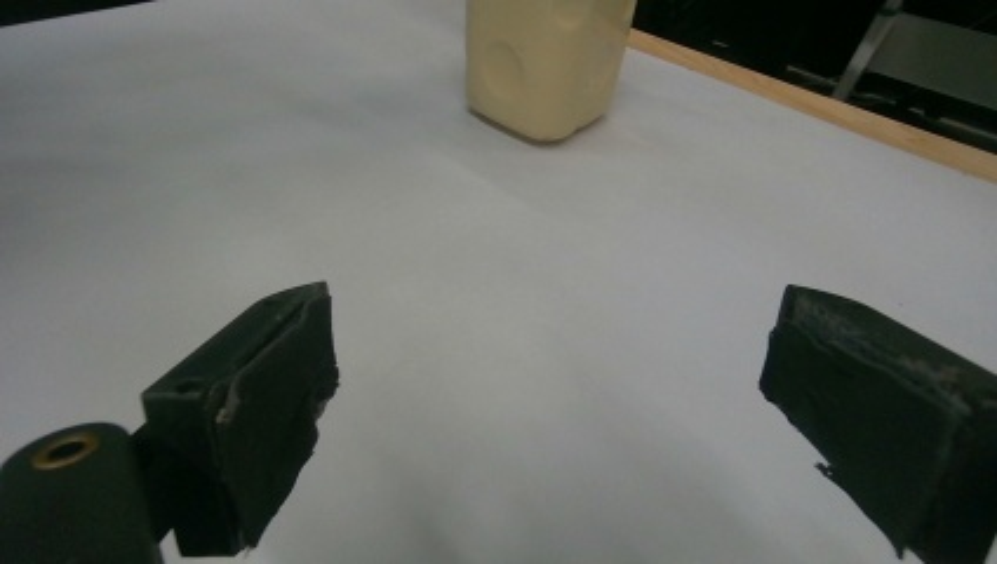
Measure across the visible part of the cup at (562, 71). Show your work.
Real size ≈ 9.5 cm
Edge pixels: (466, 71), (619, 71)
Size in the image = 619 - 466 = 153 px
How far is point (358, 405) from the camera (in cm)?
19.1
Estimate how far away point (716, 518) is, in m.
0.169
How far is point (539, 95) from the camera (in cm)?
29.4
